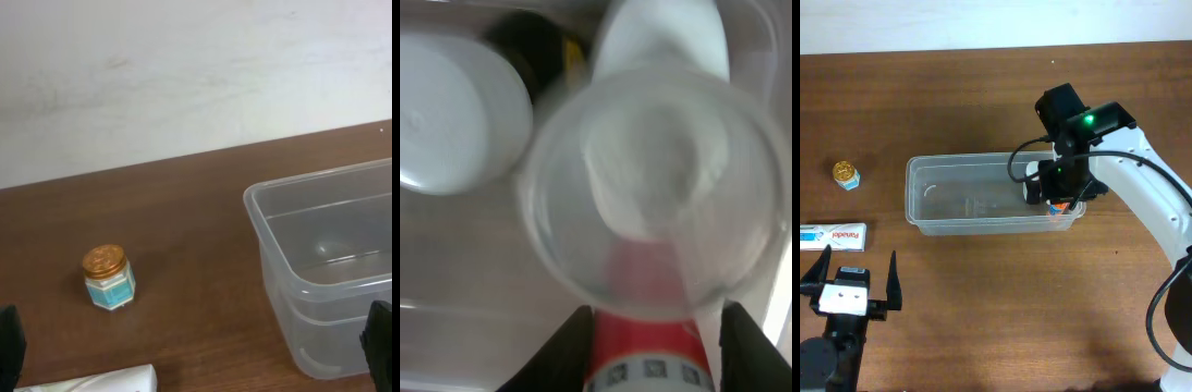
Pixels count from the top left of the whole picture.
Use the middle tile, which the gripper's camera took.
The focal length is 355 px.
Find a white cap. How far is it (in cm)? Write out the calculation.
Location: (433, 112)
Opposite edges: (430, 194), (440, 34)
Span in pixels = sqrt((440 - 430)**2 + (194 - 34)**2) = 160 px
True span ~ 3.0 cm
Depth = focal length * true span / span in pixels = 355 * 3.0 / 160 = 6.7 cm
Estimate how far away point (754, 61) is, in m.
0.168
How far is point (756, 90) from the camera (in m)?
0.172
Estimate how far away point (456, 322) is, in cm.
22.9
